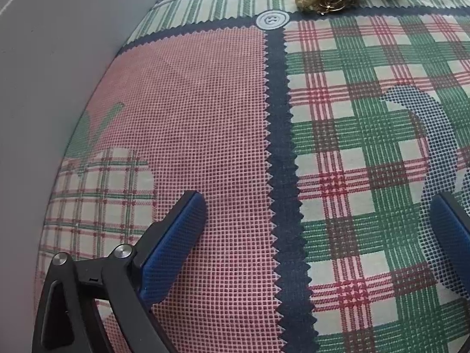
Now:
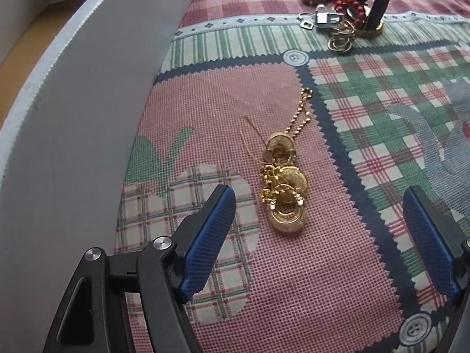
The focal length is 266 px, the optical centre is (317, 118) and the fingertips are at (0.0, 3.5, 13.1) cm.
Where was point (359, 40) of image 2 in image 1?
out of view
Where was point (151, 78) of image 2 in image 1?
[109, 50]
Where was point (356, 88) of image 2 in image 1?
[345, 59]
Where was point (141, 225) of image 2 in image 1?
[61, 202]
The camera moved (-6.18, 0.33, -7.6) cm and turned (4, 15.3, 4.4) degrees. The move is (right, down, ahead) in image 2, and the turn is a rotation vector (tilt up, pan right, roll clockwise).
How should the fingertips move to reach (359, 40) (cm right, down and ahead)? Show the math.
Match in image 1: out of view, so can't triangulate
Depth by eye ≈ 27.4 cm
Right of the camera ≈ 4.5 cm
Down from the camera ≈ -8.4 cm
Offset = (right, down, depth) - fingertips = (4.5, -8.4, 27.4) - (0.0, 3.5, 13.1) = (4.5, -11.9, 14.3) cm
If I closed now, would that point be between the fingertips? no
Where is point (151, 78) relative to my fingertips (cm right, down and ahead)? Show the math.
Match in image 1: (109, 50)
Lens distortion: too large to triangulate
Depth by eye ≈ 18.4 cm
Right of the camera ≈ -13.6 cm
Down from the camera ≈ -3.3 cm
Offset = (right, down, depth) - fingertips = (-13.6, -3.3, 18.4) - (0.0, 3.5, 13.1) = (-13.6, -6.8, 5.3) cm
If I closed now, would that point be between the fingertips? no
